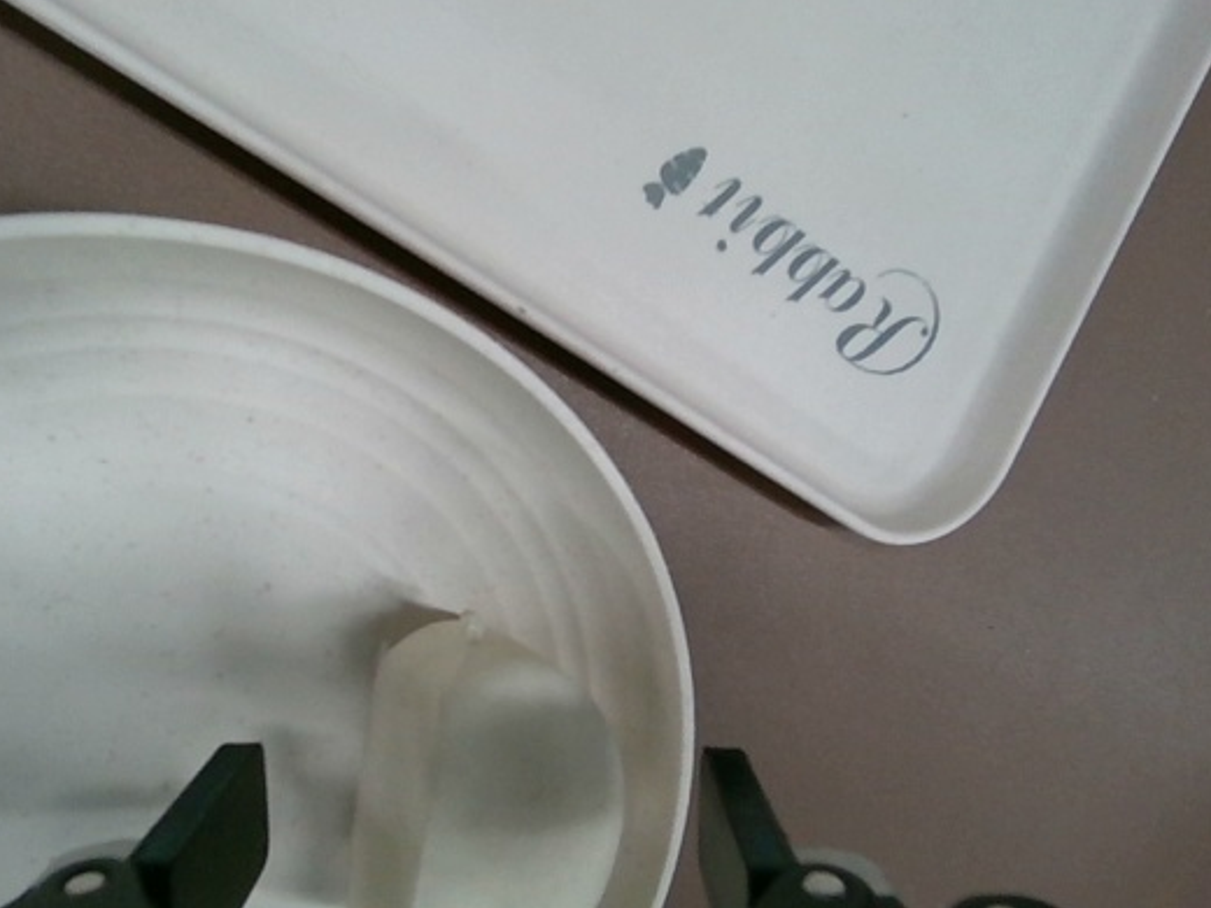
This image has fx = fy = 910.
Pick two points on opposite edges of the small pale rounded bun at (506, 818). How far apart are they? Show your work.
True size ≈ 4.8 cm
Opposite edges: (358, 799), (621, 834)
Apparent size = √((621 - 358)² + (834 - 799)²) = 265 px
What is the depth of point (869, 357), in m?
0.213
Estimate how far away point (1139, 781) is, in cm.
28.5
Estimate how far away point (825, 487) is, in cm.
21.1
